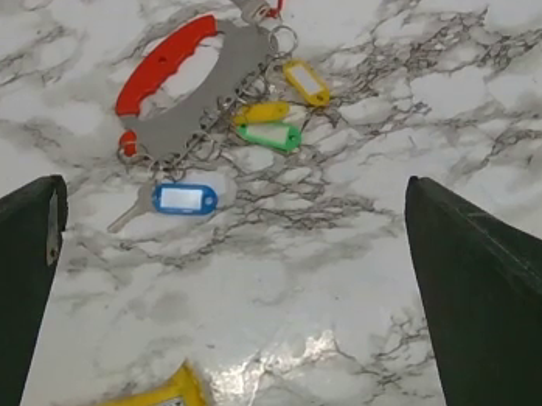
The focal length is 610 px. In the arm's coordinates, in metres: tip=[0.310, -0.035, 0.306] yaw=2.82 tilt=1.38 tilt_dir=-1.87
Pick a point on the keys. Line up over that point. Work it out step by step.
Keys: pixel (271, 131)
Where the gripper would land: (301, 355)
Gap right in the picture ≈ -0.017 m
Gap up in the picture ≈ 0.161 m
Picture right, in the arm's axes = (cos(yaw), sin(yaw)) = (cos(2.82), sin(2.82)) = (-0.949, 0.316)
Picture up, in the arm's axes = (-sin(yaw), cos(yaw)) = (-0.316, -0.949)
Move = gap right * picture right + gap up * picture up = -0.017 * (-0.949, 0.316) + 0.161 * (-0.316, -0.949) = (-0.035, -0.158) m
Target = tip + move = (0.310, -0.035) + (-0.035, -0.158) = (0.275, -0.193) m
Distance to move = sqrt((-0.035)^2 + (-0.158)^2) = 0.162 m
Lined up to begin with (within 0.02 m)? 0.162 >= 0.02, so no
